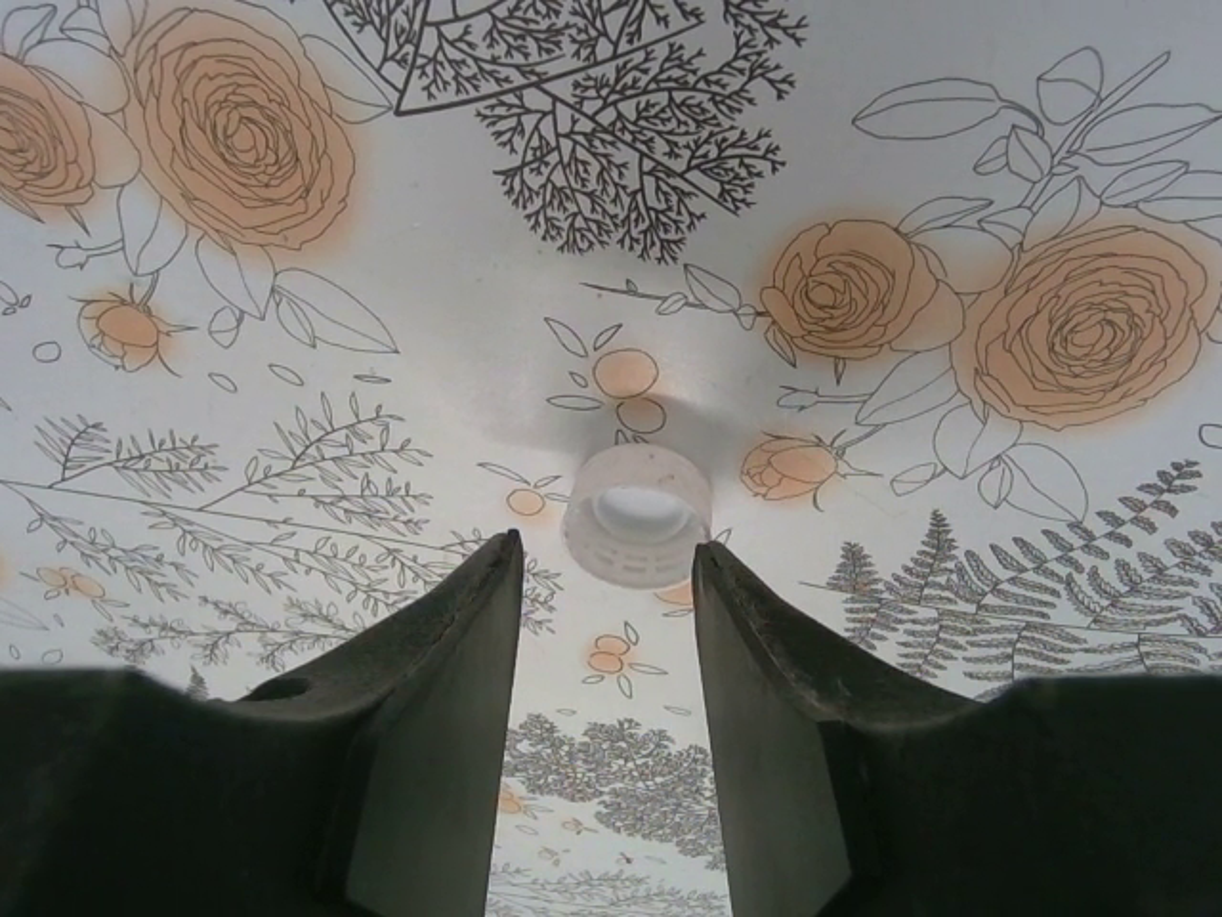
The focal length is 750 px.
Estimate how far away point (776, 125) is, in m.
0.114
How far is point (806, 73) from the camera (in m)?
0.109
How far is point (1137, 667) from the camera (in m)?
0.176
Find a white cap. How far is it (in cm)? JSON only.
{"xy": [640, 512], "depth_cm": 15.7}
